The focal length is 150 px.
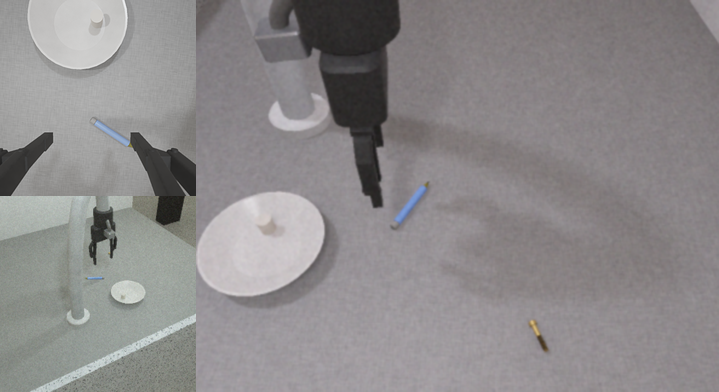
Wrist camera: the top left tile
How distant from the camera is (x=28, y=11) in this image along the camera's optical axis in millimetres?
213

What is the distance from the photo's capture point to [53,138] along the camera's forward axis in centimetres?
25.6

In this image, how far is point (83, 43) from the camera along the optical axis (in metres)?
0.235

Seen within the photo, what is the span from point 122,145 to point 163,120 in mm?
84

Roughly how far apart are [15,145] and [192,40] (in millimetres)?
344

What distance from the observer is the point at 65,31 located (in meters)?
0.234

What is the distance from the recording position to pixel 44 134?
14.0cm

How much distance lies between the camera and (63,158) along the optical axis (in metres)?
0.260

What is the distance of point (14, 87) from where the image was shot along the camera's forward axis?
248 millimetres

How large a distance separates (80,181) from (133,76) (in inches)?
8.10

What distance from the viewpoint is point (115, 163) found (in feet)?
0.852

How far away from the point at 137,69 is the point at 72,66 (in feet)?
0.349

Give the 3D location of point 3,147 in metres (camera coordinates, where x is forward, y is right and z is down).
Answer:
(0.258, -0.161, 0.085)

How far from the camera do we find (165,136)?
0.254 meters

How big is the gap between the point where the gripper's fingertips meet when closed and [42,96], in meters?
0.140

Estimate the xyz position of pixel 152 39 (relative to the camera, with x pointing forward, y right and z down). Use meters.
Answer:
(0.238, 0.088, -0.095)

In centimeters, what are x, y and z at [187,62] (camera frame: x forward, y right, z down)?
(24.1, 14.8, -5.8)

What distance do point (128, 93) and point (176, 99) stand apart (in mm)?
82

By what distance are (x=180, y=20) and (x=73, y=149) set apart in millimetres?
278
